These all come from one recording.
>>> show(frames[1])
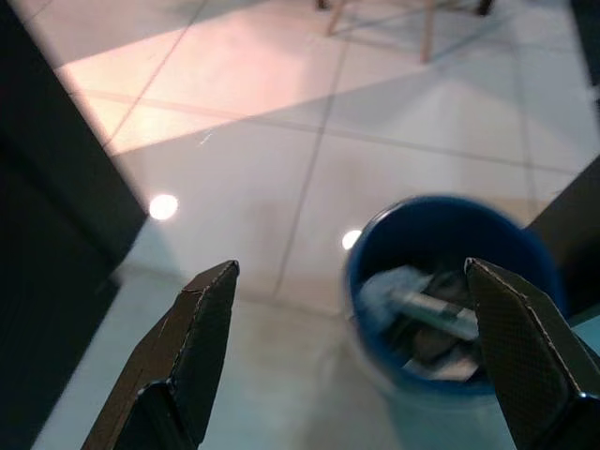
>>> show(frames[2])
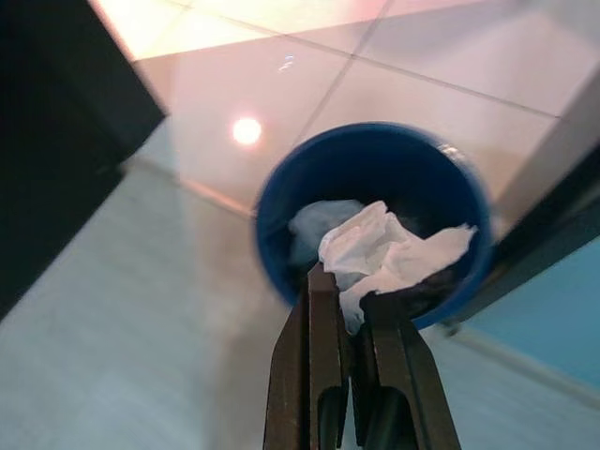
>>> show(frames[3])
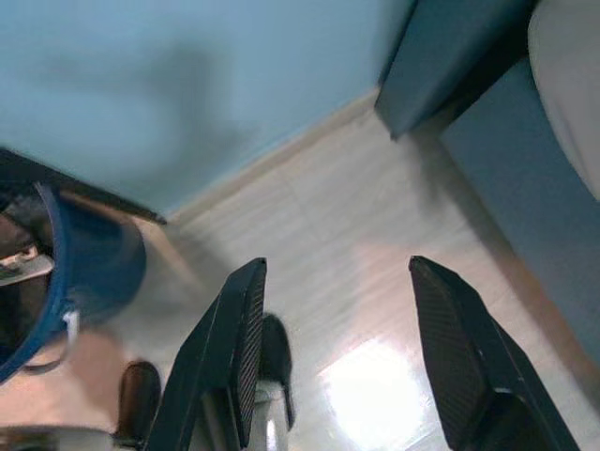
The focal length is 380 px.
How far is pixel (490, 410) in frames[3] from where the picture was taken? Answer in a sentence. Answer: By my estimate, pixel (490, 410) in frames[3] is 0.069 m from the camera.
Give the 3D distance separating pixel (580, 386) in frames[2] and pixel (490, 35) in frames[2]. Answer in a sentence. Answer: From pixel (580, 386) in frames[2] to pixel (490, 35) in frames[2] it is 0.758 m.
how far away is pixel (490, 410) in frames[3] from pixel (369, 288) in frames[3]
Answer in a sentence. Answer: distance from pixel (369, 288) in frames[3] to pixel (490, 410) in frames[3] is roughly 0.596 m
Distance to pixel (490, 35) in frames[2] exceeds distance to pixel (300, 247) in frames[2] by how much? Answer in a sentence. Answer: The offset in depth of pixel (490, 35) in frames[2] relative to pixel (300, 247) in frames[2] is 0.359 m.
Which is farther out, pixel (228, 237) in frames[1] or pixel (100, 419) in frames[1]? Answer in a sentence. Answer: When pixel (228, 237) in frames[1] and pixel (100, 419) in frames[1] are compared by camera distance, the farther is pixel (228, 237) in frames[1].
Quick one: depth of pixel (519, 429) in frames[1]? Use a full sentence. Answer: The distance from the camera to pixel (519, 429) in frames[1] comes out to 0.079 m.
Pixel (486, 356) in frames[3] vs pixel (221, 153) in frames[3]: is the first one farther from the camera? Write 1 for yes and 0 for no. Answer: 0
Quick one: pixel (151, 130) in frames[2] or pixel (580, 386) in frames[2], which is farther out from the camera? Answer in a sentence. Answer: Of pixel (580, 386) in frames[2] and pixel (151, 130) in frames[2], the one farther from the camera is pixel (151, 130) in frames[2].
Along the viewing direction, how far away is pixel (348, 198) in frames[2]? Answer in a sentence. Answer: The z-distance from the camera to pixel (348, 198) in frames[2] is 0.552 m.
